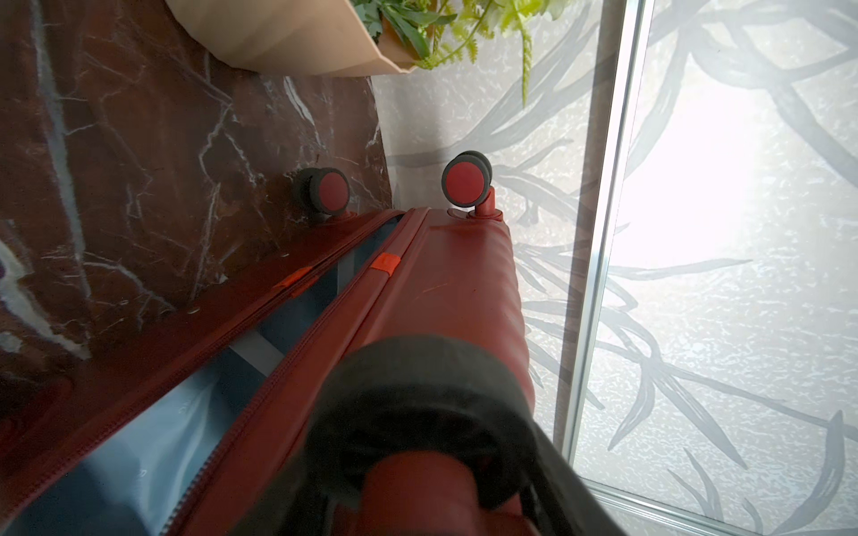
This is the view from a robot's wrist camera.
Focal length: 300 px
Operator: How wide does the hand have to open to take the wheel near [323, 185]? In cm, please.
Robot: 6.6 cm
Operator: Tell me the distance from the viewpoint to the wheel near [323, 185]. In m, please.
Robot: 0.385 m
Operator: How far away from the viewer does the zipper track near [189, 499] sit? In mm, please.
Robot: 101 mm
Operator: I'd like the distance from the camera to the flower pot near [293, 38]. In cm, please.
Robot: 22.5 cm
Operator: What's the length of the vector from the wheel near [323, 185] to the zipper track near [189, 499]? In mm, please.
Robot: 336 mm
